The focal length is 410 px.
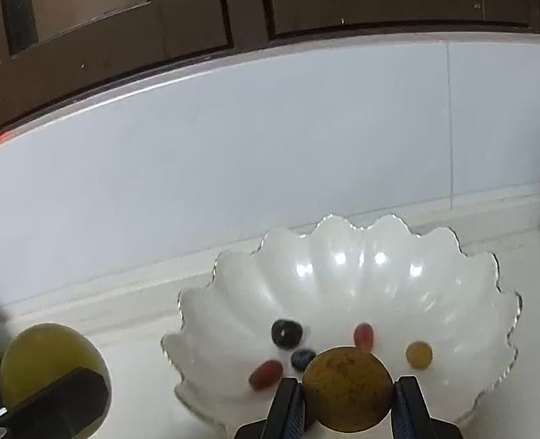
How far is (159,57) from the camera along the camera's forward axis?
429mm

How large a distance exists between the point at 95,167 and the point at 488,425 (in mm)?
432

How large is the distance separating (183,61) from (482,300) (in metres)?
0.39

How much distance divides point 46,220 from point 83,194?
59 millimetres

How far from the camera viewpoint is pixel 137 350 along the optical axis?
16.55 inches

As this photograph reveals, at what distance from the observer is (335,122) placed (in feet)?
1.34

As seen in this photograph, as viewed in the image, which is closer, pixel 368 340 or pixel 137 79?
pixel 368 340

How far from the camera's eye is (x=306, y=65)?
0.38 metres

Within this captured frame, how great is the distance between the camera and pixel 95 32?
1.337ft

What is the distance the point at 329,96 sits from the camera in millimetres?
397

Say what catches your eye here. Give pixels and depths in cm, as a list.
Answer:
- brownish-yellow round fruit [348, 387]: 10.4 cm
- dark grape [286, 332]: 35.5 cm

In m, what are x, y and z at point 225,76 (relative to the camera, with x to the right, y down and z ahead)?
(-0.046, -0.138, 0.382)

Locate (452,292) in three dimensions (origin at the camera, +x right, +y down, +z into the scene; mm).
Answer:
(163, 64, 339)

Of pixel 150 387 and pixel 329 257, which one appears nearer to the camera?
pixel 150 387

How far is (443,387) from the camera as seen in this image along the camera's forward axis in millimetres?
273

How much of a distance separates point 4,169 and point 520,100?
589 mm

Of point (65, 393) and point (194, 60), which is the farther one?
point (194, 60)

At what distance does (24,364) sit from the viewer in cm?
12.1
